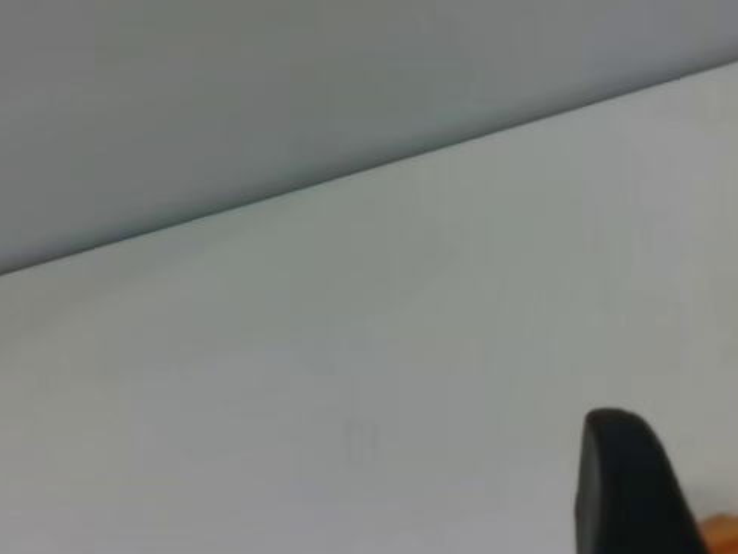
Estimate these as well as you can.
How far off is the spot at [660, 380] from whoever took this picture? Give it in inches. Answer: Approx. 18.6 inches
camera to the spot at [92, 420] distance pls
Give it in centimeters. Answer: Approx. 49.3 centimeters
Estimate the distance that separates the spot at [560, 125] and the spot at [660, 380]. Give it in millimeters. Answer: Approx. 167 millimeters
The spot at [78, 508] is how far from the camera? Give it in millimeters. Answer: Approx. 471 millimeters
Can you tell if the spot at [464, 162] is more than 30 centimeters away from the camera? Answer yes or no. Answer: Yes
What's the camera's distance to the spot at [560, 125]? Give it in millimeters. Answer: Approx. 552 millimeters
